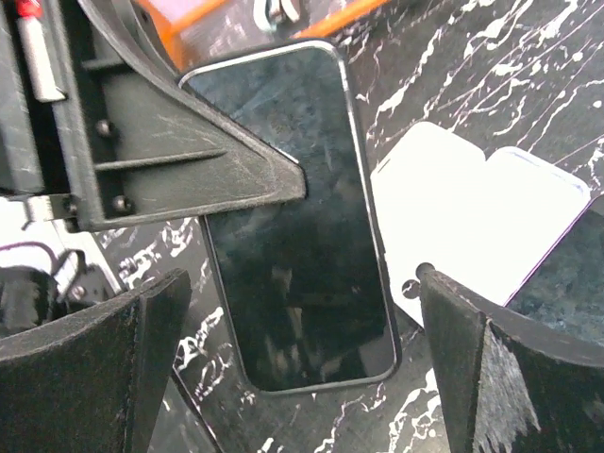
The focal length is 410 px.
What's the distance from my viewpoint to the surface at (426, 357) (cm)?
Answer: The surface at (426, 357) has a depth from the camera of 29.7 cm.
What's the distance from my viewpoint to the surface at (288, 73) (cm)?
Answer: The surface at (288, 73) has a depth from the camera of 16.2 cm.
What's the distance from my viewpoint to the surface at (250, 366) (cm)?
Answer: The surface at (250, 366) has a depth from the camera of 18.5 cm.
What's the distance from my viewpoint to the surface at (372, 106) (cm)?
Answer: The surface at (372, 106) has a depth from the camera of 40.4 cm.
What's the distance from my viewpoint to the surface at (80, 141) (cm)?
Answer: The surface at (80, 141) has a depth from the camera of 15.4 cm.
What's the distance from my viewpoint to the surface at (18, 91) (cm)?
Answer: The surface at (18, 91) has a depth from the camera of 14.9 cm.
